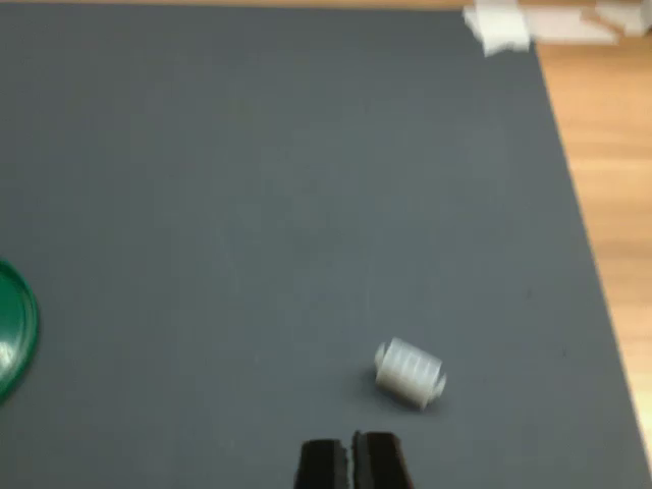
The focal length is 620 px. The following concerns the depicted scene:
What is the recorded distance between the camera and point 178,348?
28.6 cm

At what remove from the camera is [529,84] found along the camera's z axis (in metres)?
0.392

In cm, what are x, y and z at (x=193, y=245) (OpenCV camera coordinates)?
(-6.9, 0.0, 31.8)

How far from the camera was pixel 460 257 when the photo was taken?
0.318 m

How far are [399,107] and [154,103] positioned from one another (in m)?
0.148

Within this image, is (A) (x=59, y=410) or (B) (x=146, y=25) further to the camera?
(B) (x=146, y=25)

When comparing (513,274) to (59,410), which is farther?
(513,274)

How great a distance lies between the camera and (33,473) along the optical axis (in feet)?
0.835

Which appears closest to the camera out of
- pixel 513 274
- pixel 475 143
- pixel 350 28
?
pixel 513 274

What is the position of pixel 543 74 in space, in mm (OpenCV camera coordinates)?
(138, -109, 397)

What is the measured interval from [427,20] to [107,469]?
1.108 ft

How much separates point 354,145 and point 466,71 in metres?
0.097

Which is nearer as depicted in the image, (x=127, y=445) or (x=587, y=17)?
(x=127, y=445)

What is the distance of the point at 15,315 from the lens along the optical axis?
287mm

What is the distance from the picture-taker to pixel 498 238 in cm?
32.5

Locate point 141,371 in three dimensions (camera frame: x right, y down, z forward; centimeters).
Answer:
(-8.4, 5.6, 28.0)

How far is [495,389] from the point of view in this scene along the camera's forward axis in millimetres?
280

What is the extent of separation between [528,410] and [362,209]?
130mm

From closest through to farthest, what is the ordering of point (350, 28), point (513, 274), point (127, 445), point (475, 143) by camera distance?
1. point (127, 445)
2. point (513, 274)
3. point (475, 143)
4. point (350, 28)

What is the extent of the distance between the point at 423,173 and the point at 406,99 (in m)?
0.060

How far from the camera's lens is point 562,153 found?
360mm

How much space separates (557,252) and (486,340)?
2.63 inches

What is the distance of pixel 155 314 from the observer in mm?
296
